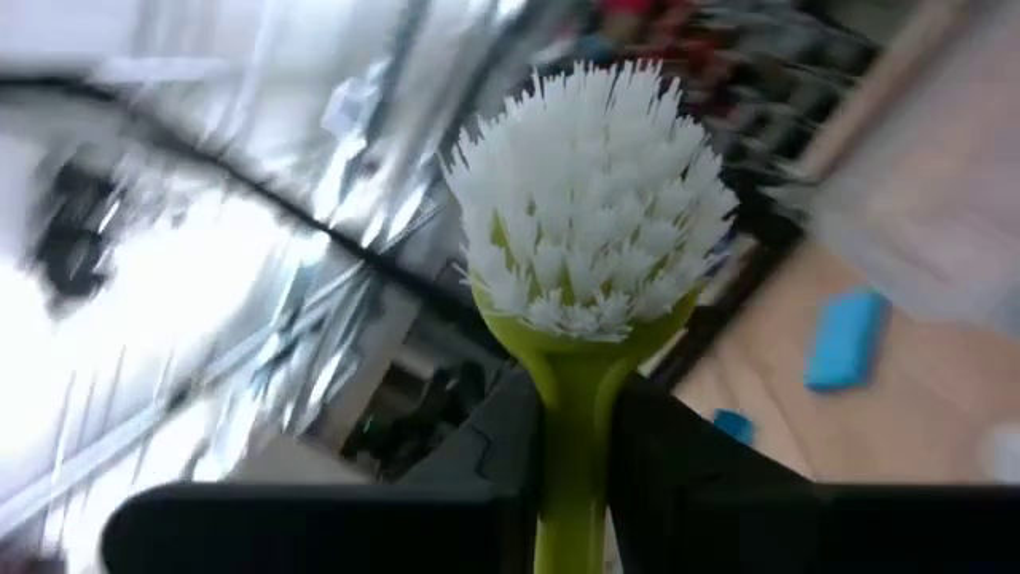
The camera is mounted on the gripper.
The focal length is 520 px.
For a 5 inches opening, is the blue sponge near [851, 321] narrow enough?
Yes
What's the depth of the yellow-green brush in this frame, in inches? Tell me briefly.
3.3 inches.
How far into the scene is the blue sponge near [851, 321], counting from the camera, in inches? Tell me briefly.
Roughly 19.2 inches.
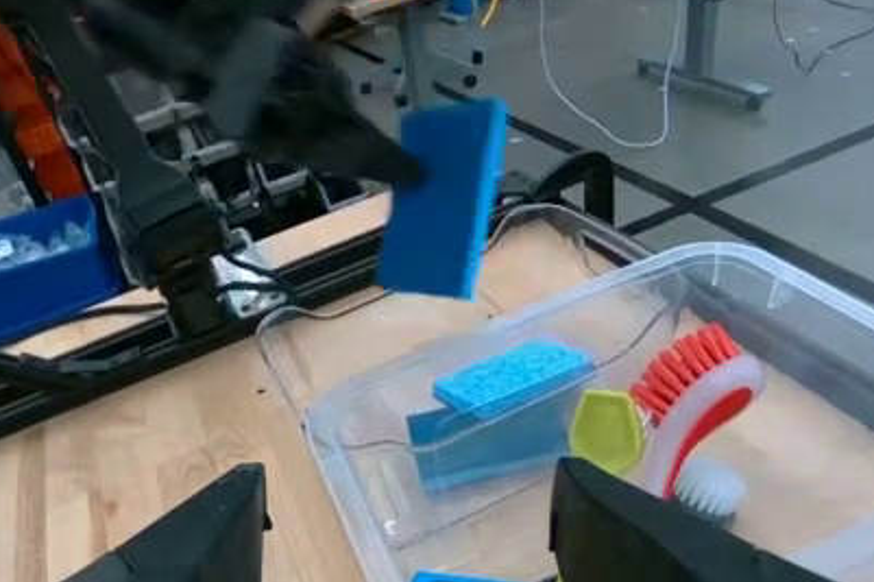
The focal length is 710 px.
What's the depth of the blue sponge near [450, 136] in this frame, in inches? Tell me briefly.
14.7 inches.
